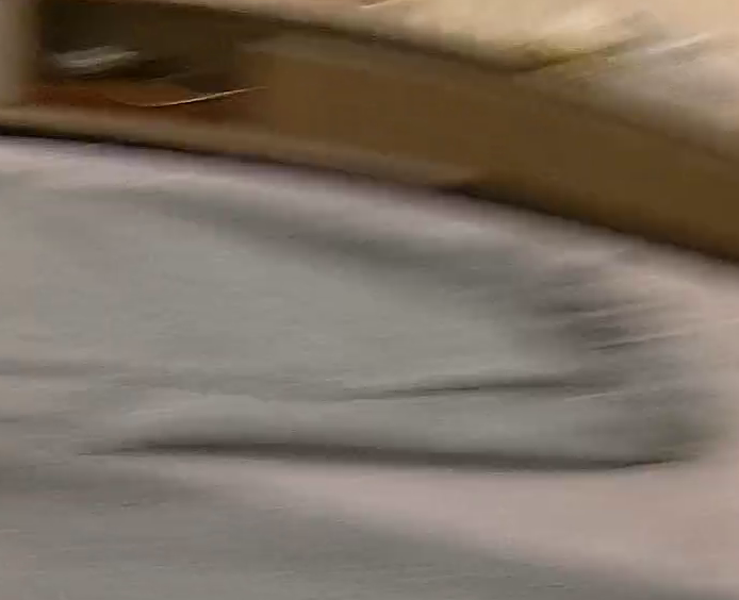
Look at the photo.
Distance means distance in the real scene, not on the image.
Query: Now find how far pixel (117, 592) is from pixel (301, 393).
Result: 4.7in
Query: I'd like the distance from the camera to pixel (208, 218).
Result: 16.7in
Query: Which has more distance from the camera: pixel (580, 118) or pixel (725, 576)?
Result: Pixel (580, 118)
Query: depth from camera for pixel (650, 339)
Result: 16.6in
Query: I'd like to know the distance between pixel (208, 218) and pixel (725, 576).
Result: 12.1in
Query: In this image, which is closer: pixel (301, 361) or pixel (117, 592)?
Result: Pixel (117, 592)
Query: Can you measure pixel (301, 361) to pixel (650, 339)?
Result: 8.2in
